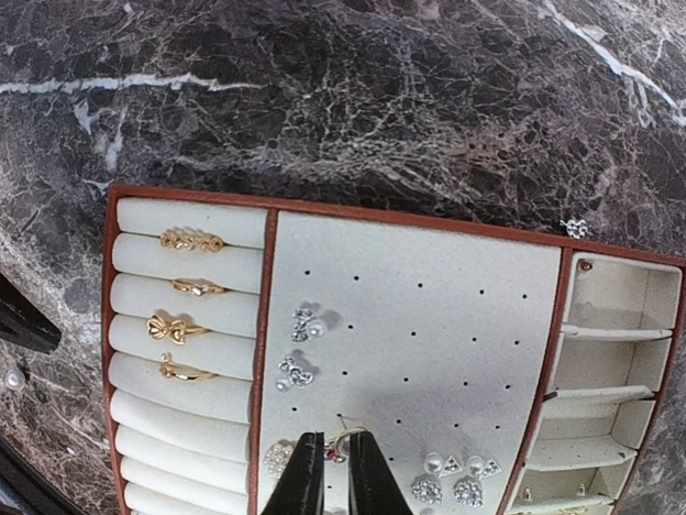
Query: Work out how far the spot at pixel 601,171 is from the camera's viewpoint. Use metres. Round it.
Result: 0.12 m
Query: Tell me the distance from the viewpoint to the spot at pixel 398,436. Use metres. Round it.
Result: 0.11 m
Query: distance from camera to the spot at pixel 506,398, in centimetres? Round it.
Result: 11 cm
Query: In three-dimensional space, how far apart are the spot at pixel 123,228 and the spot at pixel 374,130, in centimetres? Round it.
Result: 9 cm
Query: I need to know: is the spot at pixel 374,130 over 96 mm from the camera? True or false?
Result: True
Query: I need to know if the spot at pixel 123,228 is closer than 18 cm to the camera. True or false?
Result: True
